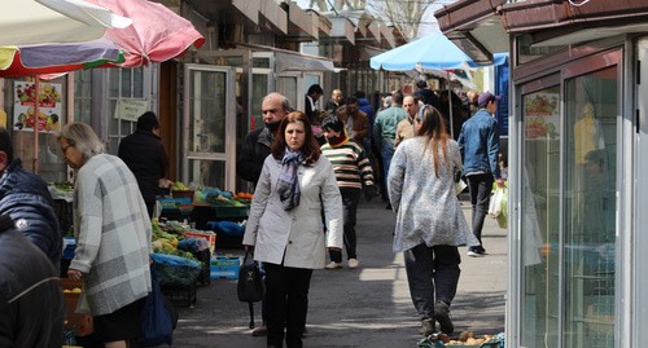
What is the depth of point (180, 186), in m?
17.742
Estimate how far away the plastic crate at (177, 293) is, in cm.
1235.9
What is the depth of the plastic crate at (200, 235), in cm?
1462.1
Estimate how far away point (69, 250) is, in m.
10.711
